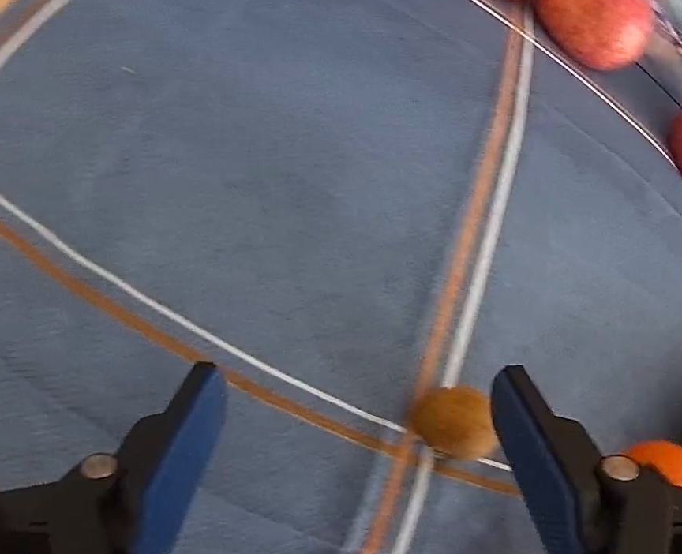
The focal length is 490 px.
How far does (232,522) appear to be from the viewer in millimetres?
125

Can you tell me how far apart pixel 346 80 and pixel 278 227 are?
7.1cm

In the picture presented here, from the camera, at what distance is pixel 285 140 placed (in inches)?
6.49

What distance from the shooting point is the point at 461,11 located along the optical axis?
0.729ft

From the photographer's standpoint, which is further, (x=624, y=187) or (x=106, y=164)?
(x=624, y=187)

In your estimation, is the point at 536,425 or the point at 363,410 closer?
the point at 536,425

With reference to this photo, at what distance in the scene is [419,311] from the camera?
0.166 meters

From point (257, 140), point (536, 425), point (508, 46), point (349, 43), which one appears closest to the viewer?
point (536, 425)

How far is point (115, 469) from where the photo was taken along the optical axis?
0.069 m

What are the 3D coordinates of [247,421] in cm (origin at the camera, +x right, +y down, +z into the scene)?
(-2.7, 4.3, 13.6)

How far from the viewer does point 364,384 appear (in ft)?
0.498

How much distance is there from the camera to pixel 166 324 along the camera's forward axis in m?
0.135

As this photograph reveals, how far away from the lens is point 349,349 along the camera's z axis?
0.502 ft

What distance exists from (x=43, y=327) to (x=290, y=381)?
76mm

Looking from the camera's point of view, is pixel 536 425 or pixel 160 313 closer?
pixel 536 425

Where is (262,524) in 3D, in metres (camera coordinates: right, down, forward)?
(-0.023, 0.073, 0.128)

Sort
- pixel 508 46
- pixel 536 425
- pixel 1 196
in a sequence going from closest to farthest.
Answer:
pixel 536 425 → pixel 1 196 → pixel 508 46

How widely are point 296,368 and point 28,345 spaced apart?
81 mm

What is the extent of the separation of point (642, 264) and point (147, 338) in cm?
22.9

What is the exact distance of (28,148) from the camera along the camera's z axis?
0.130 metres

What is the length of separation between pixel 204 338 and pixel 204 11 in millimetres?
128

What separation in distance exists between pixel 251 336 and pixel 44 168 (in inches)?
3.39

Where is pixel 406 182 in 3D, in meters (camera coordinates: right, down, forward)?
(0.025, -0.035, 0.178)
